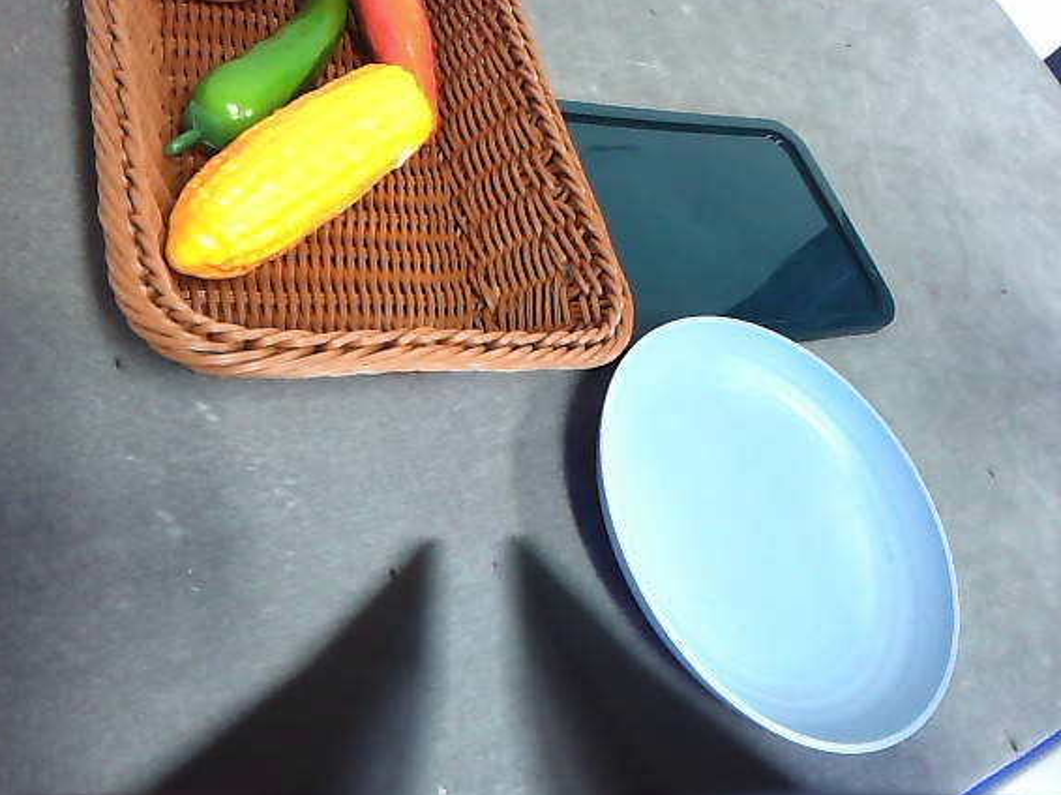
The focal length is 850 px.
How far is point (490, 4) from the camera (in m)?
0.42
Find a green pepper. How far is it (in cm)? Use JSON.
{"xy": [255, 83], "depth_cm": 34.8}
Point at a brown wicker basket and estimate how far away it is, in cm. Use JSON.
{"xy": [475, 261], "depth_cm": 39.4}
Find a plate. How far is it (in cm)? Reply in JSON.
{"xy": [780, 542], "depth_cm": 40.9}
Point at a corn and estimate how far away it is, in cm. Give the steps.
Location: (293, 171)
Endpoints: (259, 122), (326, 220)
Size in the image = sqrt((326 - 259)**2 + (220 - 122)**2) = 119 px
Actual size ~ 4.3 cm
Depth = focal length * actual size / size in the image = 850 * 4.3 / 119 = 30.7 cm
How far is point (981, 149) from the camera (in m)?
0.76
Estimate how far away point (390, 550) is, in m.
0.32
